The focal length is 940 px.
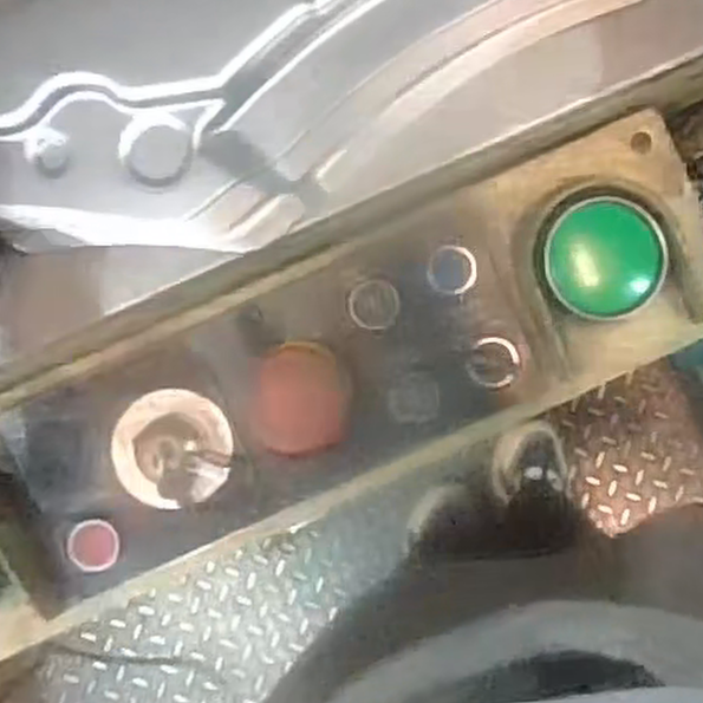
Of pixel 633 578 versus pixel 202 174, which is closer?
pixel 202 174

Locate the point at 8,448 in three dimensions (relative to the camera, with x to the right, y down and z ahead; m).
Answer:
(-0.194, 0.054, 0.567)

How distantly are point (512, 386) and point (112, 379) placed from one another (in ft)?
0.76

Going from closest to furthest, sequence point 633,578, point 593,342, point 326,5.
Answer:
point 326,5 < point 593,342 < point 633,578

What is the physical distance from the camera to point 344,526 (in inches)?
50.29

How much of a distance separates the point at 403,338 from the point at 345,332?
0.03 meters

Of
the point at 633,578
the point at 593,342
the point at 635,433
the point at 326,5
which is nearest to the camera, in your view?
the point at 326,5

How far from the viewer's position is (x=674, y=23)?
48.6cm

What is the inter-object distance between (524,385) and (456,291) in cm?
6.9

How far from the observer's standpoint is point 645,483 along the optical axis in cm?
122.3

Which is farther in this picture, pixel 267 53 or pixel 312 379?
pixel 312 379

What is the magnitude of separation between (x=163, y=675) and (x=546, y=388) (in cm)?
90.0

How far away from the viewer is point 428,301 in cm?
55.0

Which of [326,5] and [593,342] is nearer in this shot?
[326,5]

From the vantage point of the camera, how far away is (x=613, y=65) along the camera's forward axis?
48.5 cm

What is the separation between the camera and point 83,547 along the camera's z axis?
1.819ft

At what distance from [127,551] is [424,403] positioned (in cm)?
18.9

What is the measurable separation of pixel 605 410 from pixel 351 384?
0.74 meters

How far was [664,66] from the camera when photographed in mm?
495

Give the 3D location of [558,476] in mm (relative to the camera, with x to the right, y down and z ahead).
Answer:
(258, 156, 1175)

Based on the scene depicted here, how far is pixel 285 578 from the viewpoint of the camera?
1260mm

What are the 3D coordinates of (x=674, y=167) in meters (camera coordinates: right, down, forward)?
(0.193, -0.110, 0.542)

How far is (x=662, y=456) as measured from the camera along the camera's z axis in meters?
1.22
